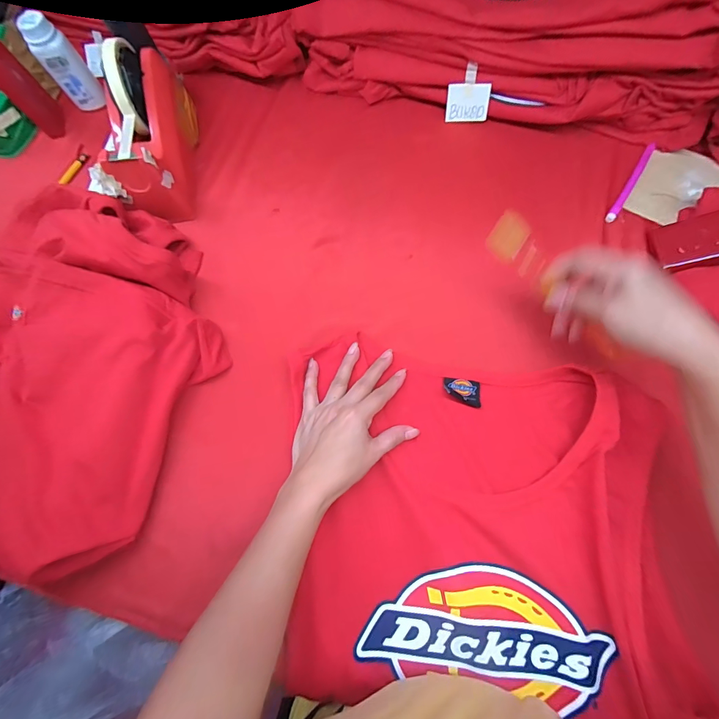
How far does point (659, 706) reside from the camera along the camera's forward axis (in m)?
0.296

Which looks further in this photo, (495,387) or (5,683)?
(5,683)

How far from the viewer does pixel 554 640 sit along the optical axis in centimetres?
32.2

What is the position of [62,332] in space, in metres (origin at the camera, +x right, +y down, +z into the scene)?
(-0.311, -0.029, 0.370)

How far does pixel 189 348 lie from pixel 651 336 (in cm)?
41.5

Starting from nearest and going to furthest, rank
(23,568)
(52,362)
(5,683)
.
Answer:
(23,568) < (52,362) < (5,683)

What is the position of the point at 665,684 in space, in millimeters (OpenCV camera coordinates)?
(261, 277, 301)

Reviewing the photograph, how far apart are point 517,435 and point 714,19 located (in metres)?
0.452

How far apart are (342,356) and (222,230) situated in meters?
0.228

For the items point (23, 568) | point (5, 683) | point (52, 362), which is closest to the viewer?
point (23, 568)

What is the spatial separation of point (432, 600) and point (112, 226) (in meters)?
0.494

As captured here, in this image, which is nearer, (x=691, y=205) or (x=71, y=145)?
(x=691, y=205)

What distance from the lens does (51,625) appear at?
19.01 inches

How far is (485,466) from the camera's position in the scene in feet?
1.198

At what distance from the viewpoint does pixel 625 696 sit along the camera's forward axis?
30.1 cm

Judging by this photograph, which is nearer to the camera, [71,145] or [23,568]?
[23,568]

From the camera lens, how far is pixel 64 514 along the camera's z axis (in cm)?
32.7

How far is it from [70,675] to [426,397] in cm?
58.2

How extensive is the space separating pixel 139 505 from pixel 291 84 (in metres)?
0.574

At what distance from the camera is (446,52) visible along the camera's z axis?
436mm

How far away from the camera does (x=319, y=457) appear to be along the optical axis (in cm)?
32.5

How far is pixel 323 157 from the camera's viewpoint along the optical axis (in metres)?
0.482

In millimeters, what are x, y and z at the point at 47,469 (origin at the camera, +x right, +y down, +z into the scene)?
(-298, 105, 337)
